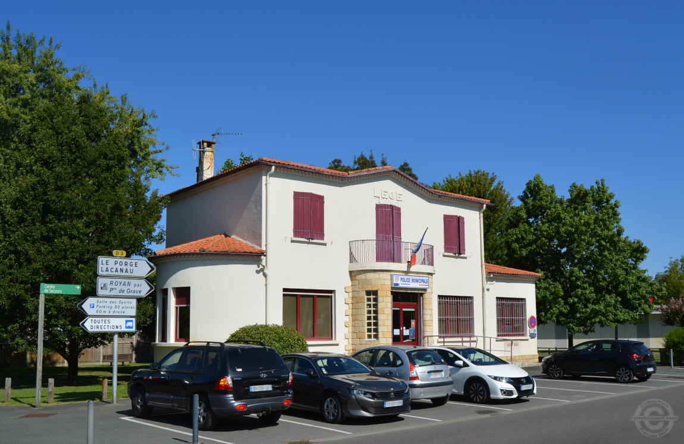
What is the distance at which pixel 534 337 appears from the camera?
29.2m

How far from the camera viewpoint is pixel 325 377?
12.6 m

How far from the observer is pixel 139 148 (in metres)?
28.8

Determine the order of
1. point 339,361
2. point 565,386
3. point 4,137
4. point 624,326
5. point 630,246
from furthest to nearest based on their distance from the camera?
point 624,326
point 630,246
point 4,137
point 565,386
point 339,361

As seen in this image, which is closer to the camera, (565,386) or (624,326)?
(565,386)

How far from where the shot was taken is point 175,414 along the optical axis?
44.4 ft

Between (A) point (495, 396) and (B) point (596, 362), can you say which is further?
(B) point (596, 362)

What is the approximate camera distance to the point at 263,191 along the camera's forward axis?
21.5 m

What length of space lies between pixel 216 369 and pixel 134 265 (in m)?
5.29

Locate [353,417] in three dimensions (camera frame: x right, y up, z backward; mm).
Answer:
(227, -4037, -12672)

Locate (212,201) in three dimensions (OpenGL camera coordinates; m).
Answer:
(-5.21, 0.82, -24.59)

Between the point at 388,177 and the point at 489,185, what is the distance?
68.1ft

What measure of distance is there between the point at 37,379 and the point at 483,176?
1364 inches

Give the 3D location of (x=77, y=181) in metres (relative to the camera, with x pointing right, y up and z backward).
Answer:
(-8.46, 1.28, -19.58)

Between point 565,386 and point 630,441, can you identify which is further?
point 565,386

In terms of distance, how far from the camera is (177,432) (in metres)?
11.2

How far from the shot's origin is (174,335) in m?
21.3

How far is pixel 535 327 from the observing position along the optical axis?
1025 inches

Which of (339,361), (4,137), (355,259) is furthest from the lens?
(4,137)

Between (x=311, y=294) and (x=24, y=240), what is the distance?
963 centimetres

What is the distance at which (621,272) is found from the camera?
33.2 metres

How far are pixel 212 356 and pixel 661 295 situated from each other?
103ft

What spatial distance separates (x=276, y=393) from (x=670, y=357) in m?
24.6
